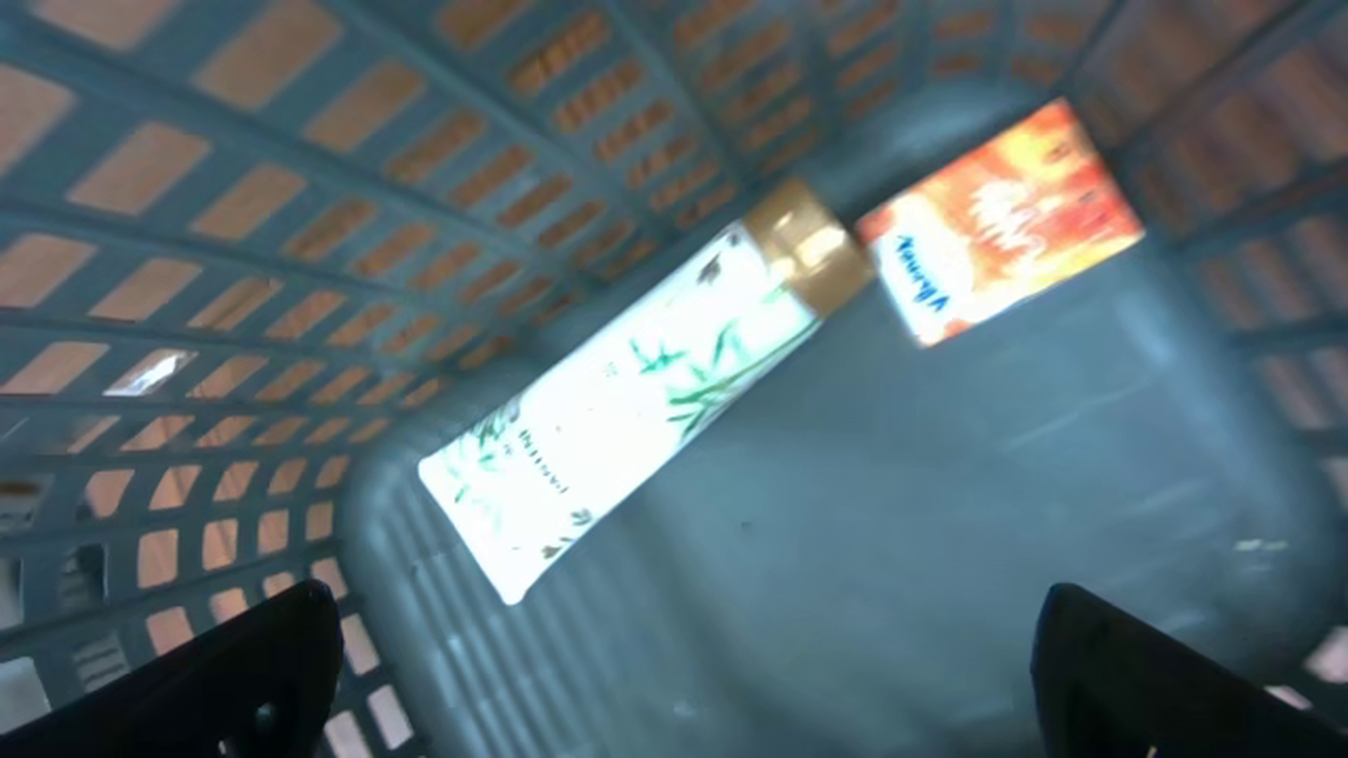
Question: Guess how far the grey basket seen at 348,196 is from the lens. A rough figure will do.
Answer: Approx. 16 cm.

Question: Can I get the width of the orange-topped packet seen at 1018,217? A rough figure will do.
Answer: Approx. 5 cm.

